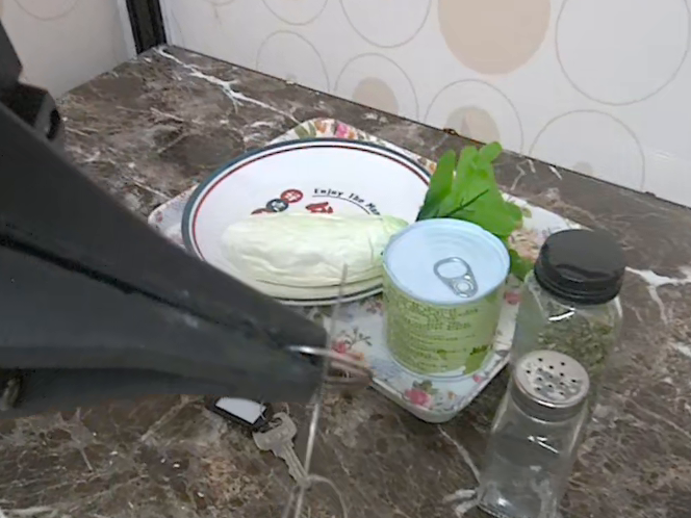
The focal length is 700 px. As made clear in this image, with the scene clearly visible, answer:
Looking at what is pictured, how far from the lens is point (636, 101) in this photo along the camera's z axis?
23.79 inches

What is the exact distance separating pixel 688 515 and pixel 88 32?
0.774m

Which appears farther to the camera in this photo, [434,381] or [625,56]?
[625,56]

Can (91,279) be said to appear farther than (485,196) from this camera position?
No

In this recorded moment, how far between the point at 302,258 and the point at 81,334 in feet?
1.173

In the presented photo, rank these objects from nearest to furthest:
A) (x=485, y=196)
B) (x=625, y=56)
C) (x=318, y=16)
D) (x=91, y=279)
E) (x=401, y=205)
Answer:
(x=91, y=279)
(x=485, y=196)
(x=401, y=205)
(x=625, y=56)
(x=318, y=16)

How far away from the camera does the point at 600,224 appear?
1.834 feet

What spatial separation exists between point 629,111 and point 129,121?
46.6 cm

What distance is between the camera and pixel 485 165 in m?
0.424

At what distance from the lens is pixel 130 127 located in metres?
0.700

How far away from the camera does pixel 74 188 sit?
0.380 ft

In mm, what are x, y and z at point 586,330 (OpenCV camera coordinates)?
(121, 35, 359)

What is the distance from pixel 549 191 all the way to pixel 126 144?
0.392 m

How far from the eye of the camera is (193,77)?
786 mm

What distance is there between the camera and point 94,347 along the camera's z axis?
0.111m

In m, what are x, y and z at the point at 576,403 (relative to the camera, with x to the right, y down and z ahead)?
(0.101, 0.061, 0.308)

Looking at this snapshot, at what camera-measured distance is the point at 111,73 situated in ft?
2.608

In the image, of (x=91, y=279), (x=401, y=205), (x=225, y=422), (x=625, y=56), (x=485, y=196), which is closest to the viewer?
(x=91, y=279)

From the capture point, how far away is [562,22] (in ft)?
2.004

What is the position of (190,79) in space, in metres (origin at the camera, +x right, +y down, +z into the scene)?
(-0.171, -0.181, 0.780)

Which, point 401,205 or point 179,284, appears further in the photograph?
point 401,205

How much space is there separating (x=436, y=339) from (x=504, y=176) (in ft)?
0.787

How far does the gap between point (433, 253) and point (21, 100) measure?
298 mm
